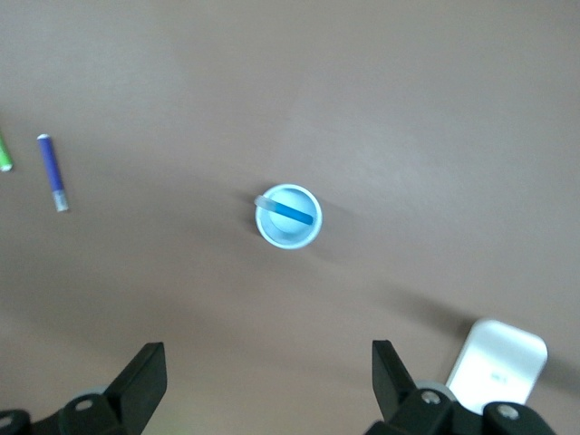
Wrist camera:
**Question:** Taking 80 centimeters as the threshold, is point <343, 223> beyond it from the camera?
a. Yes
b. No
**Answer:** b

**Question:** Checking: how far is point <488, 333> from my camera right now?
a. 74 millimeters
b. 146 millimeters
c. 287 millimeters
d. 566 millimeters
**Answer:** d

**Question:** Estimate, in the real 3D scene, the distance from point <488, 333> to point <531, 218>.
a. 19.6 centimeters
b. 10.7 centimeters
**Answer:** a

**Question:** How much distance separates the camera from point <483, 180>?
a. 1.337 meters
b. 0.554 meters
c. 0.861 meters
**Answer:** b

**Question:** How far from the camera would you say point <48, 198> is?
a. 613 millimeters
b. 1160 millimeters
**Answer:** a

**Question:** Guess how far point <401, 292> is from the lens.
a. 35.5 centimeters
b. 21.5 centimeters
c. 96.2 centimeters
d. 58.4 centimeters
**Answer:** d

